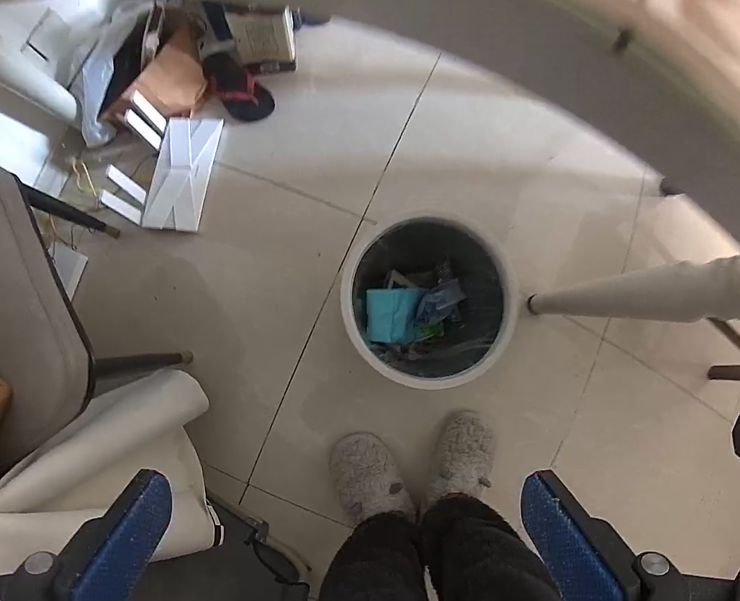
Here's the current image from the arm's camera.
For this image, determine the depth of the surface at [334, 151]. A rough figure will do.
871 millimeters
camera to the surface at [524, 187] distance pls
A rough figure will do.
886 millimeters
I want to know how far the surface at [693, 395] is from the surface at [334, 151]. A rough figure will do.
1092 millimeters
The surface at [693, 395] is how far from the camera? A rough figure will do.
883 millimeters
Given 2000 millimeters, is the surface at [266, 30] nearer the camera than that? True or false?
true
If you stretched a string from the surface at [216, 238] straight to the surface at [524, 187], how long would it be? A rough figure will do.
671 millimeters
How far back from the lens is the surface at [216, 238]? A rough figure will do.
842 millimeters
